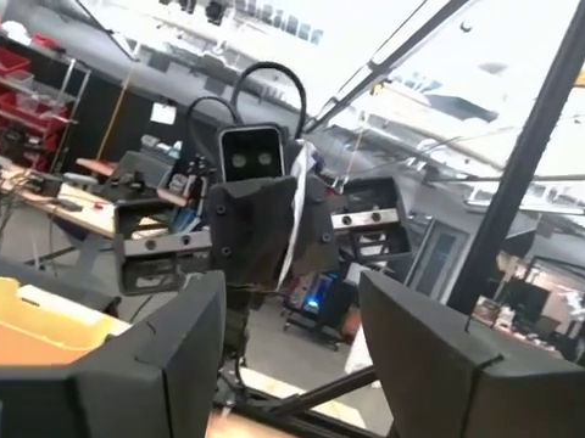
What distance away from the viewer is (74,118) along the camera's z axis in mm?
4406

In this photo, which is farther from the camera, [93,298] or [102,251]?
[102,251]

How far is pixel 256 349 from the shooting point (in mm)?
3162

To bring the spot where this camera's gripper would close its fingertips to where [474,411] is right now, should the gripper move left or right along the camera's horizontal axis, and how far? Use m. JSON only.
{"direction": "right", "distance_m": 0.027}

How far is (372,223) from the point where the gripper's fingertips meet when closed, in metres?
0.155

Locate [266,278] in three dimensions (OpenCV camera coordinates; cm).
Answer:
(-1.4, 3.2, 21.0)

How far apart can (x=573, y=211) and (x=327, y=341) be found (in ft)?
10.059

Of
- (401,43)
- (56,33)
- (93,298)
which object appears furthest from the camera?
(56,33)

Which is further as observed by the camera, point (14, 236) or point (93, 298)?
point (14, 236)

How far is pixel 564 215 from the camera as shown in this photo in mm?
4705

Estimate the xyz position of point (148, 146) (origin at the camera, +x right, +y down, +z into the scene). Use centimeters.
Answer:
(-172.0, -86.0, 455.8)

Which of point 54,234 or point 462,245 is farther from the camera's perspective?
point 462,245

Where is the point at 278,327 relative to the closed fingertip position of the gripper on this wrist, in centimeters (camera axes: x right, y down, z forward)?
(-14.8, 106.2, 379.5)

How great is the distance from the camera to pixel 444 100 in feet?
13.368

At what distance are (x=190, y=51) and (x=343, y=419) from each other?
4673 mm

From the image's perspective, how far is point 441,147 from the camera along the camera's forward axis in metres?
4.775

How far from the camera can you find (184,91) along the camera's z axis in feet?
15.105

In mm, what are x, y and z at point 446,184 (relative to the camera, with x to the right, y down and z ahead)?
(1800, -407, 4811)

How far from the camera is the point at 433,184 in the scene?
478.9 centimetres

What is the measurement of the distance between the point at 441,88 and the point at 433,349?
4.297 meters

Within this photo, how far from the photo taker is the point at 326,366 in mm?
3443

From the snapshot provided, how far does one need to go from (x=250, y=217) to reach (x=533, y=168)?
2.060ft

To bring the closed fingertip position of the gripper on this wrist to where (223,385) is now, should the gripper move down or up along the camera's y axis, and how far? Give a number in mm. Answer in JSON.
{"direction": "down", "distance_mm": 266}

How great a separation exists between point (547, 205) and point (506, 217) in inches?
181.06

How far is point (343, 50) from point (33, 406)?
4.198m

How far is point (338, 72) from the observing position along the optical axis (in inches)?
161.06

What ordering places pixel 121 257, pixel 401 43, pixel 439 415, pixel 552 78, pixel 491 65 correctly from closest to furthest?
pixel 439 415 < pixel 121 257 < pixel 552 78 < pixel 401 43 < pixel 491 65
